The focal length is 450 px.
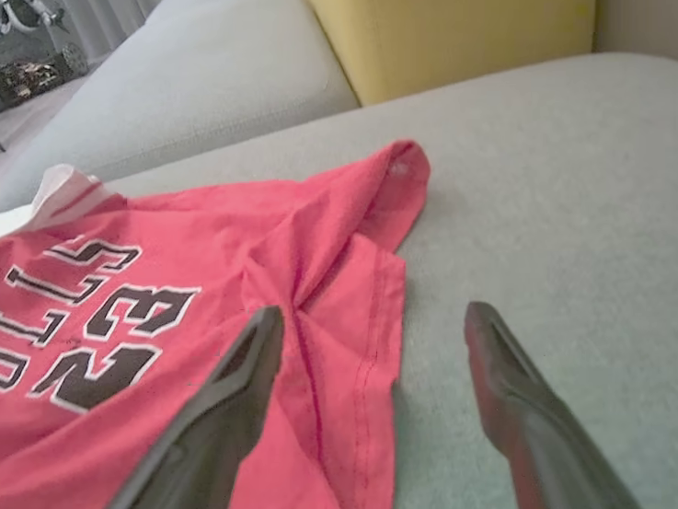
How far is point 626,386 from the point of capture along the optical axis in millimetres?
177

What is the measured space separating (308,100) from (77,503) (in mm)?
571

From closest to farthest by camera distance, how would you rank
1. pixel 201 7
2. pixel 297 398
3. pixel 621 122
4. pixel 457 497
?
1. pixel 457 497
2. pixel 297 398
3. pixel 621 122
4. pixel 201 7

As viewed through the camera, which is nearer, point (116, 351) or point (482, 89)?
point (116, 351)

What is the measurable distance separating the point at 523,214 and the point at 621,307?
3.19 inches

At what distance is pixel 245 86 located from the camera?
26.97 inches

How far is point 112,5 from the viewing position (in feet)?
10.76

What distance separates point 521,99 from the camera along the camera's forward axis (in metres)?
0.38

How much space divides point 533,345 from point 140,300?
0.22 meters

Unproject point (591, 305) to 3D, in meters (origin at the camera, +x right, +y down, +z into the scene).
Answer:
(0.120, 0.024, 0.207)

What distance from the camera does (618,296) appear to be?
0.678 feet

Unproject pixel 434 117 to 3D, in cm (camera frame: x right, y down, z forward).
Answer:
(8.3, -11.8, 39.6)

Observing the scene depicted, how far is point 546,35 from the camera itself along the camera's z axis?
22.28 inches

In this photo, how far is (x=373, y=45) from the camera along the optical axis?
1.891 ft

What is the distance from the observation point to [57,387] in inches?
9.06

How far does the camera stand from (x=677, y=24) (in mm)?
464

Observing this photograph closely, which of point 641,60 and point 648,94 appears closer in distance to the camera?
point 648,94

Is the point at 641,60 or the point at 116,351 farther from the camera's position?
the point at 641,60

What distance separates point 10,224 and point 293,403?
0.997 ft

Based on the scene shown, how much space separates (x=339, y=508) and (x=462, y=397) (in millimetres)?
69

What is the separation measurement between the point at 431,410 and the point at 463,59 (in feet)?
1.65

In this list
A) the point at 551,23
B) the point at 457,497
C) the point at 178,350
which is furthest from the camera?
the point at 551,23

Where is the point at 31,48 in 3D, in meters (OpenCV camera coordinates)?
(-1.881, -1.262, 2.927)
